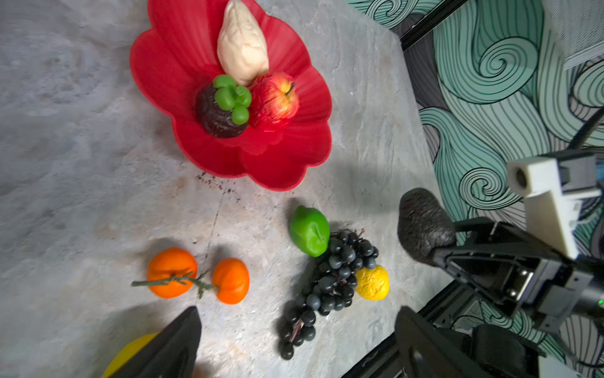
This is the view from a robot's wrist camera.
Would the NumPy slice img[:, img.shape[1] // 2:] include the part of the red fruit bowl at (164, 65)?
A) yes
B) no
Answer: B
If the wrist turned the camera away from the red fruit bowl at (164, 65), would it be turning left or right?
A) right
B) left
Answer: A
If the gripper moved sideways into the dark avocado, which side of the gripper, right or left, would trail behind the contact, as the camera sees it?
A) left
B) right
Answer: A
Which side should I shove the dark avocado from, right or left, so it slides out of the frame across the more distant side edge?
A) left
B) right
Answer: B
